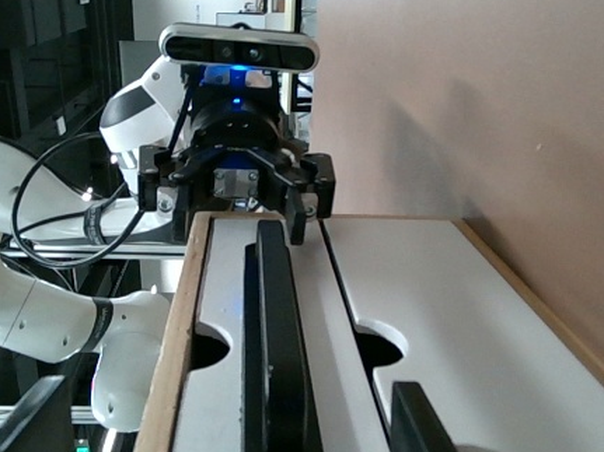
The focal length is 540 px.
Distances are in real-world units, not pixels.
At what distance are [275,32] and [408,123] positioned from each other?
0.746ft

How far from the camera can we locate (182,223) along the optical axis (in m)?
0.406

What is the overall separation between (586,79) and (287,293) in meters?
0.184

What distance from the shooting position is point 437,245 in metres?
0.360

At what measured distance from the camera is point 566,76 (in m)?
0.290

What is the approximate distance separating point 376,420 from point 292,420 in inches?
1.84

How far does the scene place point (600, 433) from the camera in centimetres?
21.3

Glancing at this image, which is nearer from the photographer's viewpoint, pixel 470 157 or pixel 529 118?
pixel 529 118

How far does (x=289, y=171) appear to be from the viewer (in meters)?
0.370

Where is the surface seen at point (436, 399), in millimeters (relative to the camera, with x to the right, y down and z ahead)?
(53, 69, 222)

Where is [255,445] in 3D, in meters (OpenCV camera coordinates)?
(-0.016, 0.074, 0.186)

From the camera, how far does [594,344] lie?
0.270 metres

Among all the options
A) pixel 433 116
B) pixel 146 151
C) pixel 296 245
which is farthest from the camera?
pixel 433 116

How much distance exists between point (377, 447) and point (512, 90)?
0.816 ft

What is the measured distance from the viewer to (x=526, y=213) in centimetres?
33.2

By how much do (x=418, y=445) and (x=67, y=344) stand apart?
30.28 inches

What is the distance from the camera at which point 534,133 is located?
1.058 ft

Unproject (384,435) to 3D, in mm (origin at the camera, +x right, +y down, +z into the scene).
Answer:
(30, 76, 202)

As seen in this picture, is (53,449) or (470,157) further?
(470,157)

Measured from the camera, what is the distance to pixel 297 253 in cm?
33.7

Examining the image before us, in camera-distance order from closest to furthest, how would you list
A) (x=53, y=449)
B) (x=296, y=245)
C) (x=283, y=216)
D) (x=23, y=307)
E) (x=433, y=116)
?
(x=53, y=449) → (x=296, y=245) → (x=283, y=216) → (x=433, y=116) → (x=23, y=307)

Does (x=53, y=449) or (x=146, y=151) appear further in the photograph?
(x=146, y=151)

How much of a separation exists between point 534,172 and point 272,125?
0.574 ft
